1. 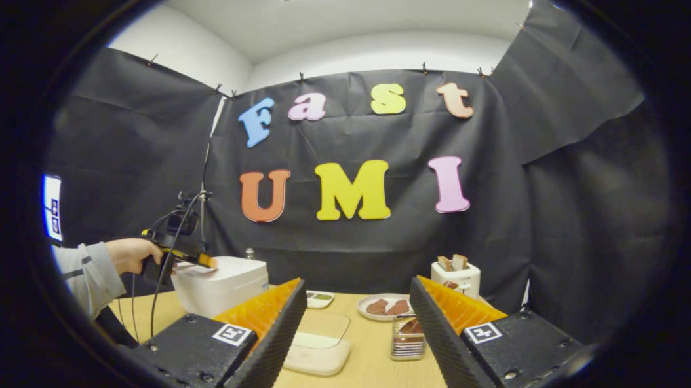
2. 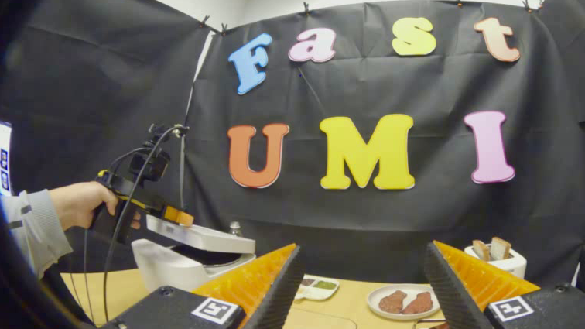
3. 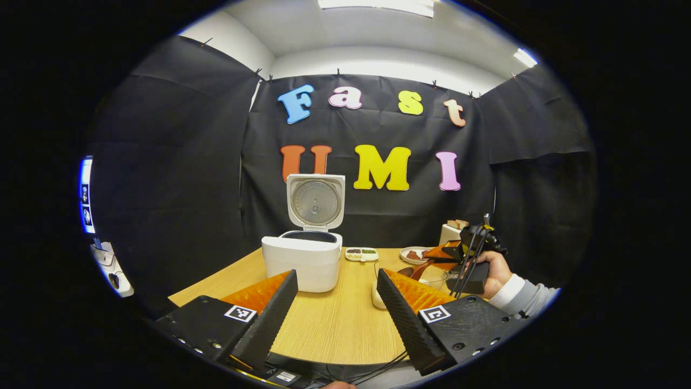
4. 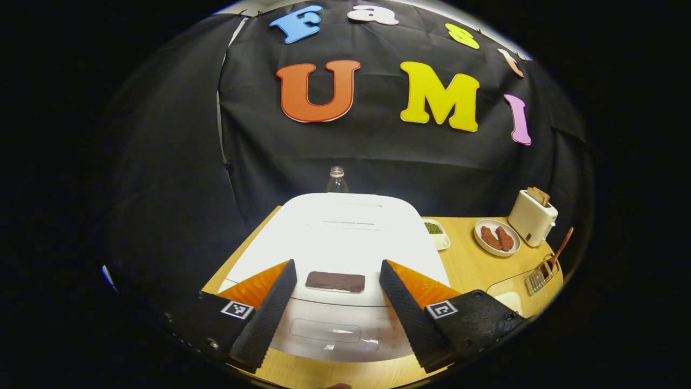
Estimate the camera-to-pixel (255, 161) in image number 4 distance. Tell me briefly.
Its depth is about 63.0 cm.
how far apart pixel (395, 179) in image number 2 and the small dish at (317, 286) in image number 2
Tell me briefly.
About 50.9 cm, straight-line.
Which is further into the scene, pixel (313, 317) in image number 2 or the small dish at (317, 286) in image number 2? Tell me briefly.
The small dish at (317, 286) in image number 2 sits farther back.
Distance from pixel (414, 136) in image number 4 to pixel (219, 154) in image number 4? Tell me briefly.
Best guess: 78.7 cm.
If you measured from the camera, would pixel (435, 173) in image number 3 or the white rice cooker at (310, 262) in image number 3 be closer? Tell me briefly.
It's the white rice cooker at (310, 262) in image number 3.
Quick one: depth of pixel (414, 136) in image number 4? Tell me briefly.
Approximately 55.0 cm.
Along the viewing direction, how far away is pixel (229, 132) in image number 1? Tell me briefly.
Close to 114.8 cm.
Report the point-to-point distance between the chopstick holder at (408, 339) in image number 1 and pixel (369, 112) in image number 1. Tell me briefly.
Somewhere around 113.9 cm.
